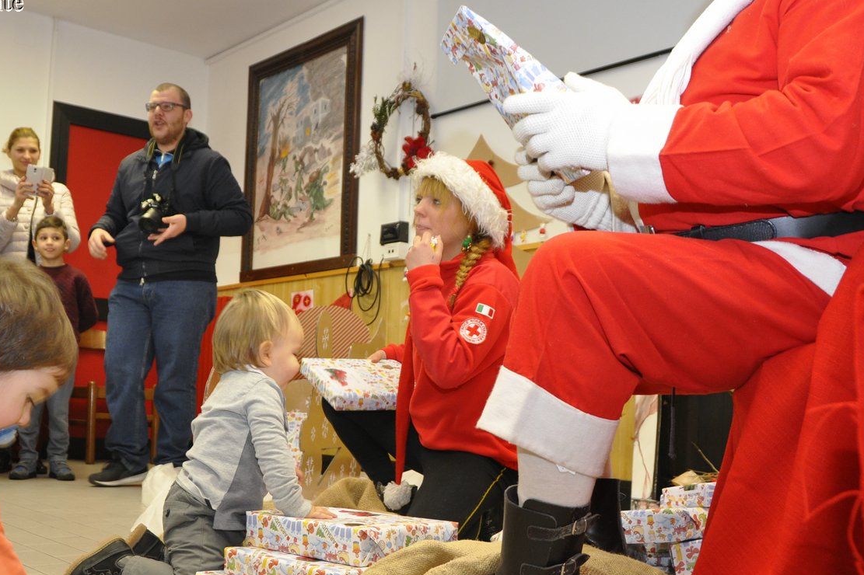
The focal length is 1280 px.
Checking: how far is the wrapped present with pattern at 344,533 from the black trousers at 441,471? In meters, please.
It comes to 0.54 m.
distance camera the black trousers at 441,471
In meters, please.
2.80 m.
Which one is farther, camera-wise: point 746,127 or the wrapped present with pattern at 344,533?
The wrapped present with pattern at 344,533 is further.
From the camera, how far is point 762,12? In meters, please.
Estimated at 1.91 m.
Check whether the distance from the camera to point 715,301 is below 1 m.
No.
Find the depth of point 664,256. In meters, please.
Around 1.84 m.
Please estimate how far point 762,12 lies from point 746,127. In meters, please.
The distance is about 0.26 m.
